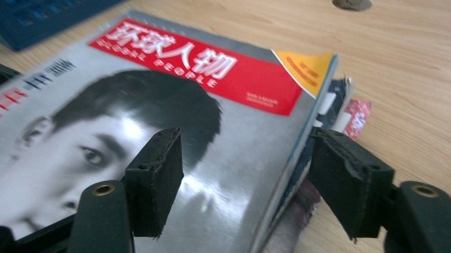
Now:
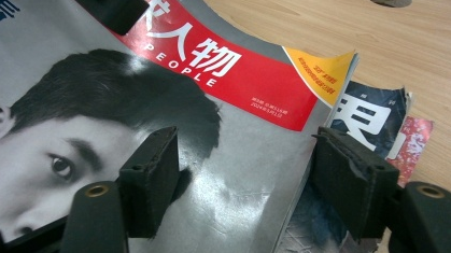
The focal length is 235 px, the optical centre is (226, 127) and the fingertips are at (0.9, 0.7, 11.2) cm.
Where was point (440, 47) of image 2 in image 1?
[394, 43]
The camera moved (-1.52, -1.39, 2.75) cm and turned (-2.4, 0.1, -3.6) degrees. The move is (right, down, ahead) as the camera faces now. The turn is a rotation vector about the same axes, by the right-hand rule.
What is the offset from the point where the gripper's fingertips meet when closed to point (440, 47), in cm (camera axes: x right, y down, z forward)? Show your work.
In image 1: (394, 43)
Lens distortion: small
Corrected for the turn = (394, 43) rotated by (2.4, -0.1, 3.6) degrees = (401, 43)
Parallax in x = 401 - 440 = -39 px
Pixels from centre = 401 - 226 = 175 px
Depth = (focal length * move right - pixels from centre * move ahead) / parallax = (235 * (-1.52) - 175 * 2.75) / (-39) = (-357.2 - 481.25) / (-39) = -838.45 / (-39) = 21.5 cm
Right of the camera: about 19.8 cm
Down from the camera: about -7.4 cm
Offset = (right, down, depth) - fingertips = (19.8, -7.4, 21.5) - (0.9, 0.7, 11.2) = (18.9, -8.1, 10.3) cm
Would the fingertips close on that exact spot? no
